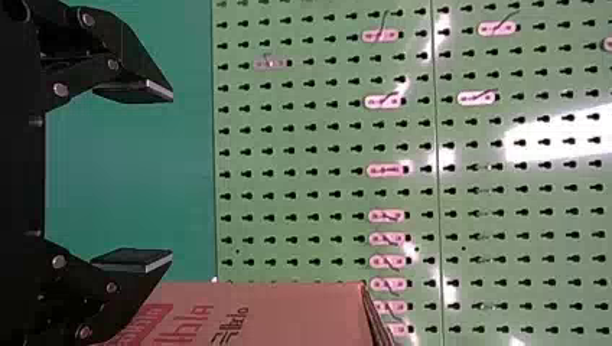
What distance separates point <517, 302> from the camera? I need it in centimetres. 66.1 centimeters
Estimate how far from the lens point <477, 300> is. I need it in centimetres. 66.8 centimeters
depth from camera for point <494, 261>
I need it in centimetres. 66.6 centimeters
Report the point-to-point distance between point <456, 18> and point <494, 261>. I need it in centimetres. 54.0 centimeters
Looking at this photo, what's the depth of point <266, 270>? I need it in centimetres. 70.5 centimeters
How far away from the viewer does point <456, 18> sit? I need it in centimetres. 68.3 centimeters
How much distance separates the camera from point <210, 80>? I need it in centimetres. 72.8 centimeters
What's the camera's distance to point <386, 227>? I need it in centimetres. 68.6 centimeters
